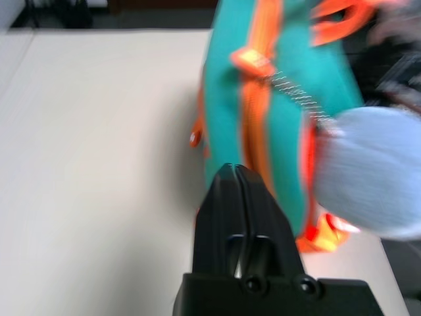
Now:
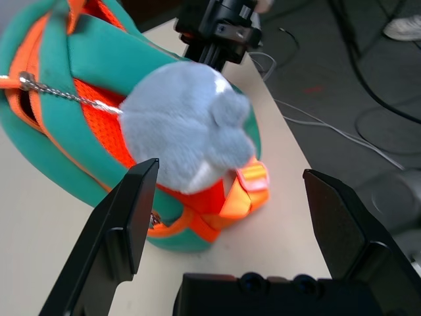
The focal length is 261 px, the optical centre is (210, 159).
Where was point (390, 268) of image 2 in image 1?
on the gripper
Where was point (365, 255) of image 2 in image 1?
on the gripper
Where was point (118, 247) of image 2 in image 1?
on the gripper
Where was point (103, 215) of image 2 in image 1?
on the gripper
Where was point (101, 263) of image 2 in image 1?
on the gripper
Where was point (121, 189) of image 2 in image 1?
on the gripper
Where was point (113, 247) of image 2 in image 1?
on the gripper
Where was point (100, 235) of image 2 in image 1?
on the gripper
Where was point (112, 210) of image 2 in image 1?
on the gripper
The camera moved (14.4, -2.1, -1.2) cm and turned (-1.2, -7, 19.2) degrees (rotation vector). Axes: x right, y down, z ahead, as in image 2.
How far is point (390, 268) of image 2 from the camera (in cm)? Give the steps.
Same point in image 1: it moves with the camera, so can't triangulate
Depth by eye ≈ 7.2 cm
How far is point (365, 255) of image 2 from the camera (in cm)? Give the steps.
Same point in image 1: it moves with the camera, so can't triangulate
Depth by eye ≈ 7.7 cm
